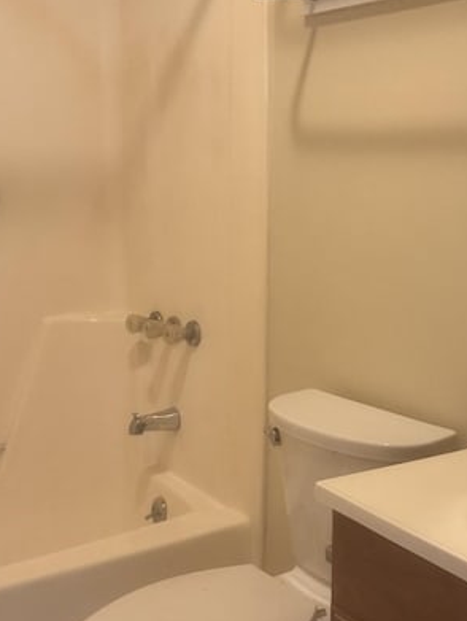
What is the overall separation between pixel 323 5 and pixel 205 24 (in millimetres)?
505

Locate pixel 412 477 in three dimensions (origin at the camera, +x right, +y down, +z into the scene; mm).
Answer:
(268, 250, 1379)

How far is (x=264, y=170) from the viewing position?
2173 millimetres

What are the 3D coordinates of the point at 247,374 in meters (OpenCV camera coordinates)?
(0.03, 0.16, 2.29)

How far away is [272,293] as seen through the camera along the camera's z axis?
2198mm

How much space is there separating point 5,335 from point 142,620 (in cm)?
121

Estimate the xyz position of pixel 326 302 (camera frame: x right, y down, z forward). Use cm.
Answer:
(20, -2, 202)

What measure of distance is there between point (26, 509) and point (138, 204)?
93cm

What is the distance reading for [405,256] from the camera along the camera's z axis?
1.80 metres

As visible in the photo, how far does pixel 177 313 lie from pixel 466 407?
1.08m

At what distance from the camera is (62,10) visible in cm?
272

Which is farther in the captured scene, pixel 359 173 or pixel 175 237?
pixel 175 237

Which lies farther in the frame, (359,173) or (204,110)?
(204,110)

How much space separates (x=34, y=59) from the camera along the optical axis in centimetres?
269

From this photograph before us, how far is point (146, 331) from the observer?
2.63 m

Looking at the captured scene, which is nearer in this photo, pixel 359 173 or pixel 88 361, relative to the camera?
pixel 359 173

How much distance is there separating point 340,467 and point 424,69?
2.47 feet

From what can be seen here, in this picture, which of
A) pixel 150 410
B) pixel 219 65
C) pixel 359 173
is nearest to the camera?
pixel 359 173

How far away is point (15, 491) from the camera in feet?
8.77

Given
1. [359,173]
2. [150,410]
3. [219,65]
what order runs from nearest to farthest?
1. [359,173]
2. [219,65]
3. [150,410]

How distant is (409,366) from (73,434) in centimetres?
128

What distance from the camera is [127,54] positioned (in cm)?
275

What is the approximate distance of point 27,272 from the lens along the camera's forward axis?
8.98 ft
